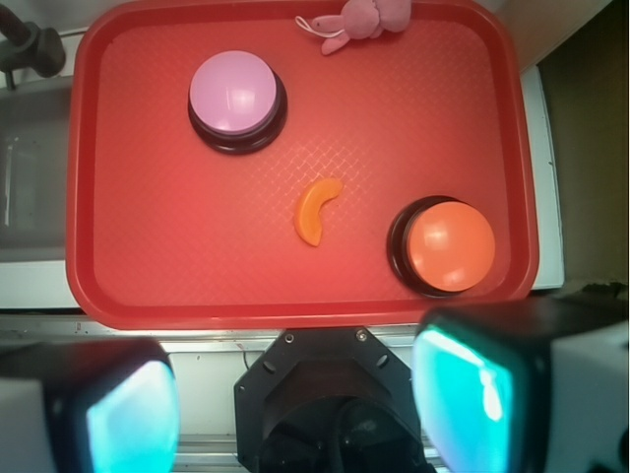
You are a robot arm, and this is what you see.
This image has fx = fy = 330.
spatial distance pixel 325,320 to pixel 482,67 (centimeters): 28.1
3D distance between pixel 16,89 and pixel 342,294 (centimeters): 38.4
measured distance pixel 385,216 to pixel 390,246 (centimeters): 2.8
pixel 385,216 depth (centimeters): 28.6
